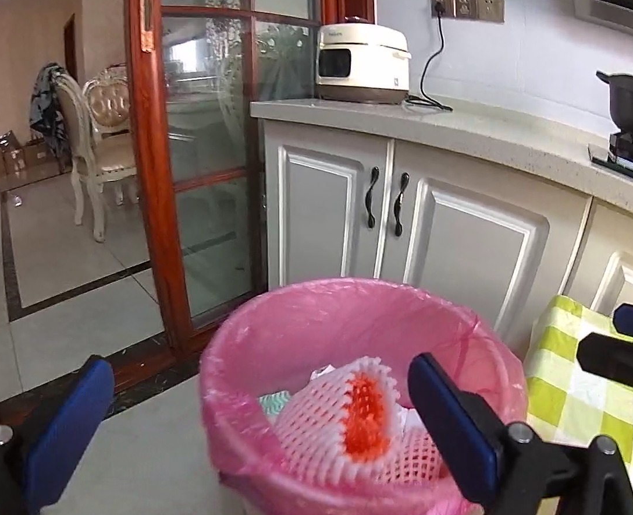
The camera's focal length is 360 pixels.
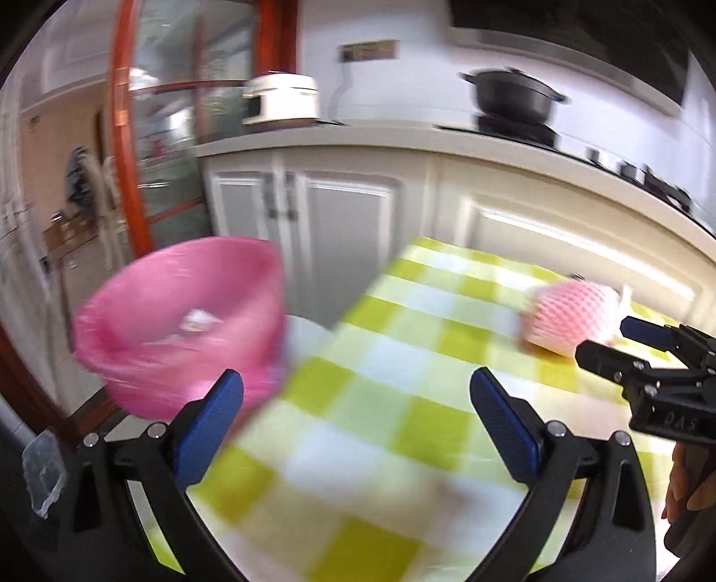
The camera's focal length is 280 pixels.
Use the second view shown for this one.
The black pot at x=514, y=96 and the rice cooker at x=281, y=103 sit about 28.1 in from each other.
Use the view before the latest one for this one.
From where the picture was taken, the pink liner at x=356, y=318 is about 14.5 in away.
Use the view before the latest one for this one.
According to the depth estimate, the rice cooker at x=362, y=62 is 32.5 in from the camera.
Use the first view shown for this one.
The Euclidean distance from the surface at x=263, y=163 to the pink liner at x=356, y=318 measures 34.7 in.
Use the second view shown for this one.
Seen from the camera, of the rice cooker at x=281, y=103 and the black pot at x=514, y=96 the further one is the rice cooker.
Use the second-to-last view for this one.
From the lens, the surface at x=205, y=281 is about 45.5 in away.
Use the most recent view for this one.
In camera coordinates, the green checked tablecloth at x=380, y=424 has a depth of 7.9 in.
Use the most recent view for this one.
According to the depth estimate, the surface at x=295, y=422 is 7.9 in from the camera.
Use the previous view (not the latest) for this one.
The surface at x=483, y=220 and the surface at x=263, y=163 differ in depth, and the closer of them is the surface at x=483, y=220.
